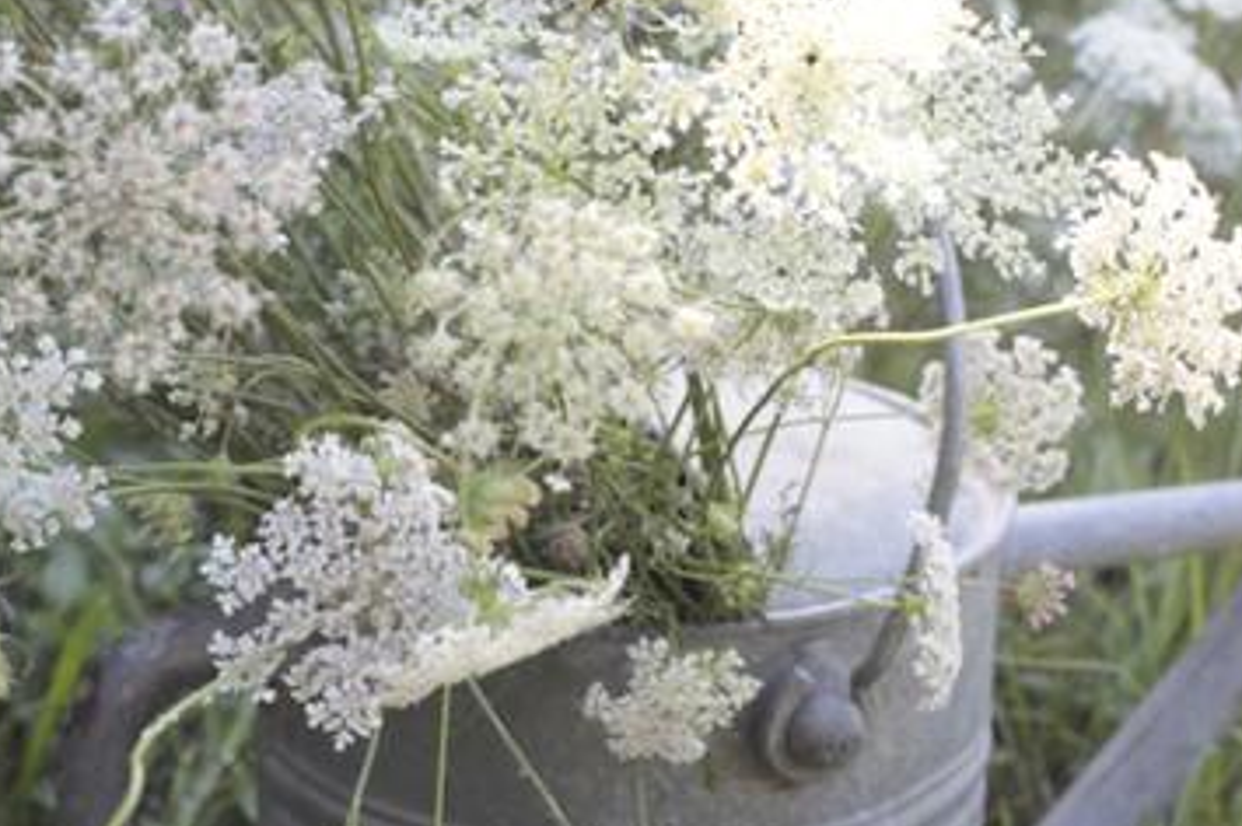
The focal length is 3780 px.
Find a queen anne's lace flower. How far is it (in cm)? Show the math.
Location: (341, 582)
Edges: (264, 701), (411, 439)
Apparent size = sqrt((411 - 264)**2 + (701 - 439)**2) = 300 px
Physical size ~ 7.3 cm
Depth = focal length * physical size / apparent size = 3780 * 7.3 / 300 = 92.0 cm
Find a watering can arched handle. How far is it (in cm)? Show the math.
Location: (834, 698)
Edges: (799, 775), (953, 243)
Apparent size = sqrt((953 - 799)**2 + (775 - 243)**2) = 554 px
Physical size ~ 15.3 cm
Depth = focal length * physical size / apparent size = 3780 * 15.3 / 554 = 104.4 cm
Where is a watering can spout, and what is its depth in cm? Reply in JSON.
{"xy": [1219, 652], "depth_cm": 128.0}
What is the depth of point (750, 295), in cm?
95.7
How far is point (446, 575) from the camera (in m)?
0.911
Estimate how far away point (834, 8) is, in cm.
92.0
